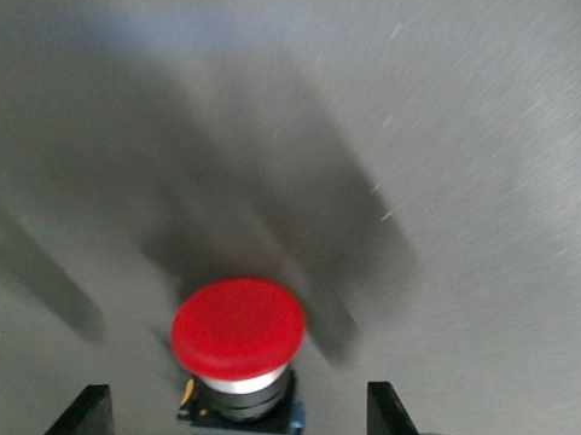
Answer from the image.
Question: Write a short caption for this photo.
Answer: Red mushroom-style button on a grey surface

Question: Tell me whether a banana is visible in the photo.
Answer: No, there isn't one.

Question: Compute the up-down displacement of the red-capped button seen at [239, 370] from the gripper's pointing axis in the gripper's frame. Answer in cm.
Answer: Up by 3.1 cm

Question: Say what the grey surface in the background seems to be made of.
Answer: It looks like brushed or lightly scratched metal.

